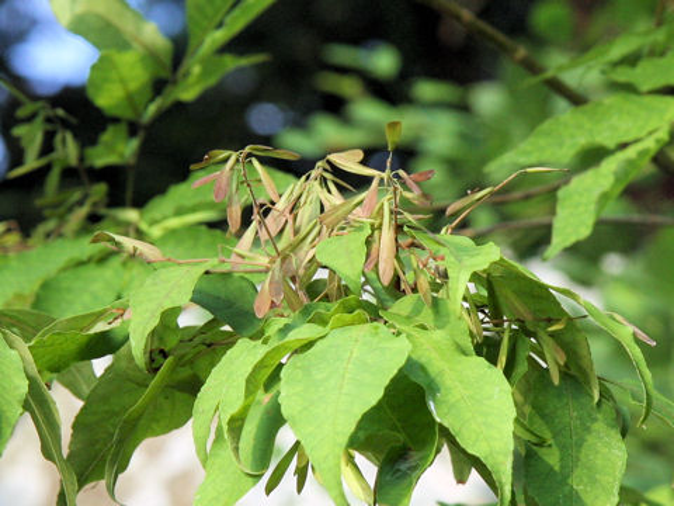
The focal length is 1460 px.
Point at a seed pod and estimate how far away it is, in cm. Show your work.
Position in the image: (386, 248)
Edge pixels: (386, 286), (388, 203)
Apparent span = sqrt((388 - 386)^2 + (286 - 203)^2) = 83 px
Actual span ≈ 3.4 cm
Distance = focal length * actual span / apparent span = 1460 * 3.4 / 83 = 59.8 cm
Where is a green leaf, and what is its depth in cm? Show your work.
Position in the image: (257, 384)
Edge pixels: (230, 446), (305, 323)
Apparent span = sqrt((305 - 230)^2 + (446 - 323)^2) = 144 px
Actual span ≈ 5.6 cm
Distance = focal length * actual span / apparent span = 1460 * 5.6 / 144 = 56.8 cm
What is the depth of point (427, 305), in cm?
59.6
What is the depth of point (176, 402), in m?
0.678
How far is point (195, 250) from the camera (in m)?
0.906
